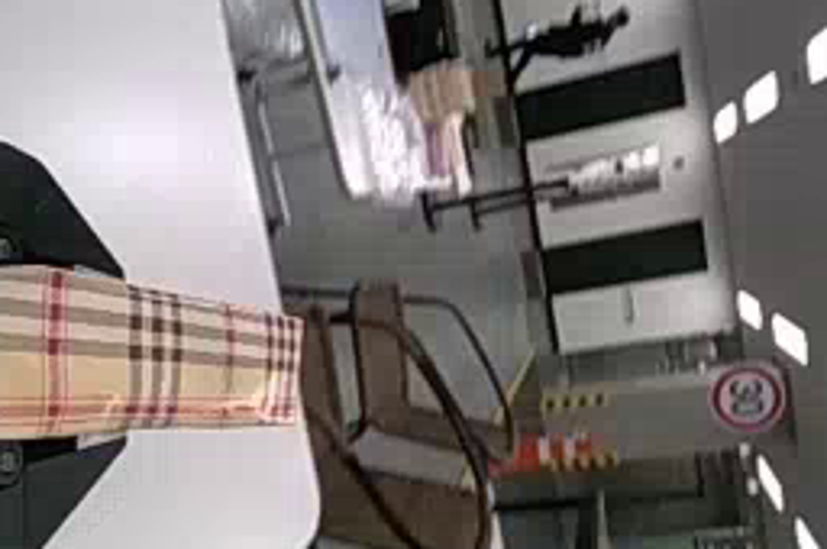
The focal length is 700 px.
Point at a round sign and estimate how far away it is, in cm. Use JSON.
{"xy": [747, 392], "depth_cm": 447.2}
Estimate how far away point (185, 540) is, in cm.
43.3
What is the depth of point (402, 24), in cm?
149.0
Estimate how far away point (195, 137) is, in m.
0.514
